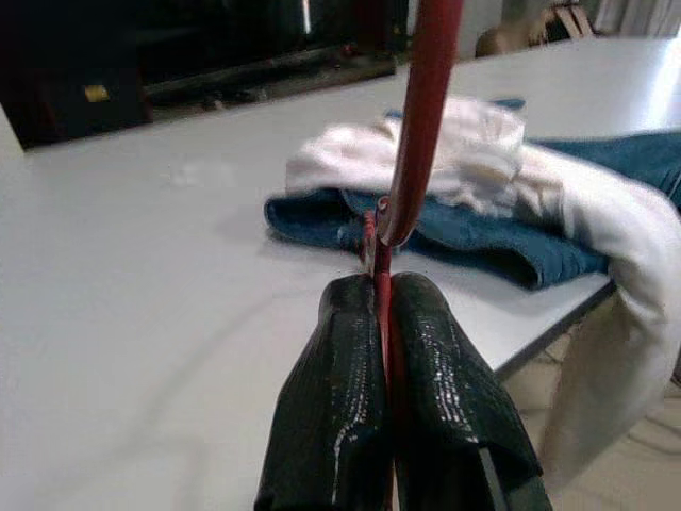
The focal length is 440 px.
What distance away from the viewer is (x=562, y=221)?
27.5cm

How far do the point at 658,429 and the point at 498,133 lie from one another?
897 mm

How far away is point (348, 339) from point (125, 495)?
0.172m

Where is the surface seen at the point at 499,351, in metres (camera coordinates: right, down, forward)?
(0.083, 0.052, 0.233)

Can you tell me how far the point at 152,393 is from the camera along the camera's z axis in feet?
0.748

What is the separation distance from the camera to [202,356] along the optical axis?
248mm

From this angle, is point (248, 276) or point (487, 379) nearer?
point (487, 379)

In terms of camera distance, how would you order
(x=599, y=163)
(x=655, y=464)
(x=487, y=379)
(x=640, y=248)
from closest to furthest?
(x=487, y=379) < (x=640, y=248) < (x=599, y=163) < (x=655, y=464)

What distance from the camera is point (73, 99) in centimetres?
91.3

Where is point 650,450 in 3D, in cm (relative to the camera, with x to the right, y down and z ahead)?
(60.3, 38.4, 85.6)

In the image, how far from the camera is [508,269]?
0.293m

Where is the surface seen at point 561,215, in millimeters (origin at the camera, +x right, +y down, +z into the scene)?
(137, -26, 274)

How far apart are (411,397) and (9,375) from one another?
0.275 metres

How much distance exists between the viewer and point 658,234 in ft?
0.855

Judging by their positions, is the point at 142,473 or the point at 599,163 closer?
the point at 142,473

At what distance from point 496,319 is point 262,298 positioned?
0.148 metres

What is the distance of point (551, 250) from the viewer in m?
0.264

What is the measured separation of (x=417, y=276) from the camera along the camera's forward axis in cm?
9.0

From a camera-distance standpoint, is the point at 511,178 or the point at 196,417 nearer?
the point at 196,417

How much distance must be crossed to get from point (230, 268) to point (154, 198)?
17.5 centimetres

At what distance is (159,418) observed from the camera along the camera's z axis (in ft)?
0.702

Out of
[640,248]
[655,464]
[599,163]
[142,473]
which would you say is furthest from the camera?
[655,464]

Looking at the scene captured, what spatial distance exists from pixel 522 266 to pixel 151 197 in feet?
1.178
